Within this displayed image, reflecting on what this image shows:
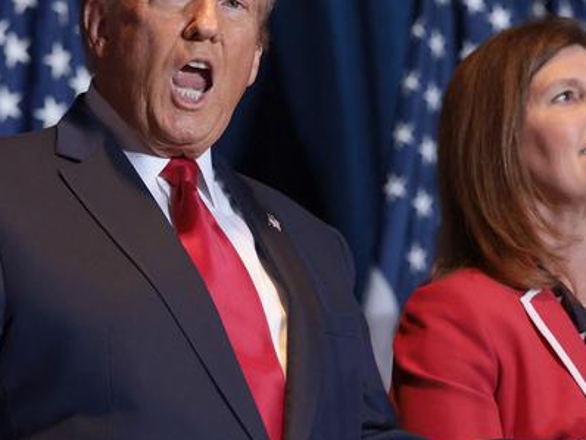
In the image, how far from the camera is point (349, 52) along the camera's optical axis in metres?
4.79

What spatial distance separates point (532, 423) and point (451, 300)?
0.84 feet

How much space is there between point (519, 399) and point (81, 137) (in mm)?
877

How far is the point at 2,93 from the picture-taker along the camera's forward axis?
160 inches

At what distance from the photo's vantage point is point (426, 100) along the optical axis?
4.60 m

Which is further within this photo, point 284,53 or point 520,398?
point 284,53

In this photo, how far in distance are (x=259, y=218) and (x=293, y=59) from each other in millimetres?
2325

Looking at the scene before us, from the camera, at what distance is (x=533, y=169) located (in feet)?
9.62

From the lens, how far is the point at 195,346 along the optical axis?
2.12m

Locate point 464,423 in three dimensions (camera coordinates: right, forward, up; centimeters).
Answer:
(28, 260, -33)

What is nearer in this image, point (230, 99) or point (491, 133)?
point (230, 99)

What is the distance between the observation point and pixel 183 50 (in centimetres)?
238

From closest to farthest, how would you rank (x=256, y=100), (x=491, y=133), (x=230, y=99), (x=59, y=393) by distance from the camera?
(x=59, y=393) → (x=230, y=99) → (x=491, y=133) → (x=256, y=100)

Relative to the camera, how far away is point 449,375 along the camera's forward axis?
2.65m

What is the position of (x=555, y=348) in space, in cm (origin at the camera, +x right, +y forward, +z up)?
(44, 271, -22)

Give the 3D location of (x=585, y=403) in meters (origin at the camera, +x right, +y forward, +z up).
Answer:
(0.49, 2.66, -0.31)

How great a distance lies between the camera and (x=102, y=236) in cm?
218

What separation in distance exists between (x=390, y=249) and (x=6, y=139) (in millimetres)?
2344

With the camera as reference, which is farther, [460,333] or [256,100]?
[256,100]

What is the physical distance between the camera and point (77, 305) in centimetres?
208

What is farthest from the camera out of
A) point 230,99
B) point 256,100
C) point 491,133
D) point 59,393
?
point 256,100

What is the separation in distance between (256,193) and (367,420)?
1.30 feet

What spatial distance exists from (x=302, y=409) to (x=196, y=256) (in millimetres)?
265
